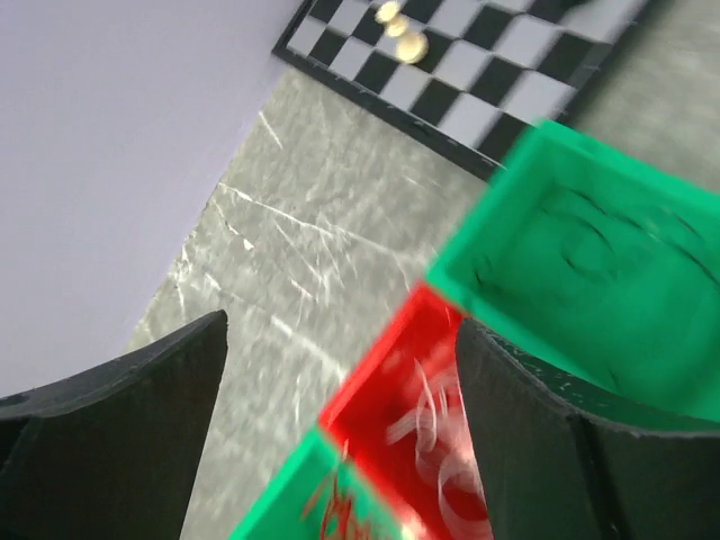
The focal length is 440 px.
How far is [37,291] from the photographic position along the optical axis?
1.438 feet

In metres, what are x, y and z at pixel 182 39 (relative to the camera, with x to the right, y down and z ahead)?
(-0.163, -0.217, 0.405)

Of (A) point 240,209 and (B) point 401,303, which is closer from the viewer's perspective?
(B) point 401,303

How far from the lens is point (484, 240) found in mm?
282

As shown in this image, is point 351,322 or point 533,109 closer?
point 533,109

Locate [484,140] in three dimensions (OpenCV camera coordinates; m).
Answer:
(0.096, -0.102, 0.337)

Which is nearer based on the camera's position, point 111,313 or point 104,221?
point 104,221

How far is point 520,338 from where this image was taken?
243 mm

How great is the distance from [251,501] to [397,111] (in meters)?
0.376

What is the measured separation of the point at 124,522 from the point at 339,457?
0.694ft

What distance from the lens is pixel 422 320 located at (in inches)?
11.40

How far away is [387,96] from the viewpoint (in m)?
0.387

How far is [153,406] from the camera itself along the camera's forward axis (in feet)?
0.314

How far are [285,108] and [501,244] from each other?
11.52 inches

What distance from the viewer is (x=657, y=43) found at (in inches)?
12.13

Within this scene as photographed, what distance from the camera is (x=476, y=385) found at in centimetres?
12.2

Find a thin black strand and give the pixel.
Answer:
(585,242)

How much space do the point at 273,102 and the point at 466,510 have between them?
0.429 meters
